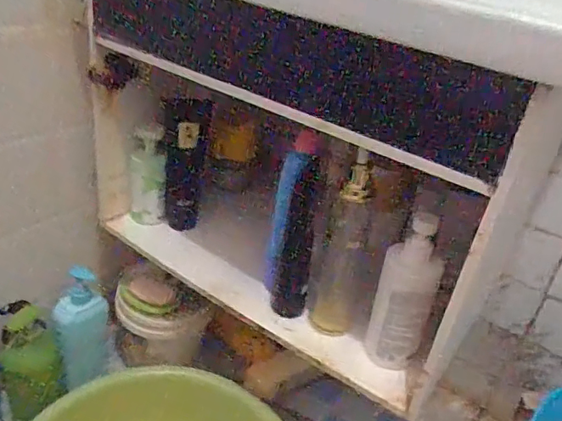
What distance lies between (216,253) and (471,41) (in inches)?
21.23

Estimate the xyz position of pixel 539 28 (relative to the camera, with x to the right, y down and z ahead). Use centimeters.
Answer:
(38.6, -27.2, 75.4)

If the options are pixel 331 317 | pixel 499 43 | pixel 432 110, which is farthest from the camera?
pixel 499 43

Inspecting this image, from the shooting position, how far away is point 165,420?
2.510 feet

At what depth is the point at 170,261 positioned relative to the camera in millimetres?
846

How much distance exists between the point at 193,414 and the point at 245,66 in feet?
1.71

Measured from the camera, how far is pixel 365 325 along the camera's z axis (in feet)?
2.15

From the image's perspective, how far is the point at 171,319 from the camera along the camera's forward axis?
2.846ft

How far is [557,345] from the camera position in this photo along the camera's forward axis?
34.57 inches

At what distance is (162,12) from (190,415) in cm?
57.6

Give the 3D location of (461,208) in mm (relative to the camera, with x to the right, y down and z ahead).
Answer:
(191, -2, 534)

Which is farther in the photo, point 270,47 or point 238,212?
point 238,212

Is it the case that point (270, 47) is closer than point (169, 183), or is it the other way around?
point (270, 47)

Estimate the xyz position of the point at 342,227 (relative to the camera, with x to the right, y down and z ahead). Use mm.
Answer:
(77, 22, 632)

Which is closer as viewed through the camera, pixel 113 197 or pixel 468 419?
pixel 113 197

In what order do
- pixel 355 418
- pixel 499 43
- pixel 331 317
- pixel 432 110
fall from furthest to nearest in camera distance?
pixel 355 418
pixel 499 43
pixel 331 317
pixel 432 110

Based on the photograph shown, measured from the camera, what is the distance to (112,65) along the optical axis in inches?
28.21

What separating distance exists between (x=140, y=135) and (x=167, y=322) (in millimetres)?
320

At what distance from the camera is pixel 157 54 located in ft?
2.00

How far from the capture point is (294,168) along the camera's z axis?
0.63m

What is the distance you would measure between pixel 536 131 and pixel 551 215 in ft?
0.47

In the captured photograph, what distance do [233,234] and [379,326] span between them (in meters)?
0.34

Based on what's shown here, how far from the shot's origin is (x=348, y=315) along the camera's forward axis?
0.67m
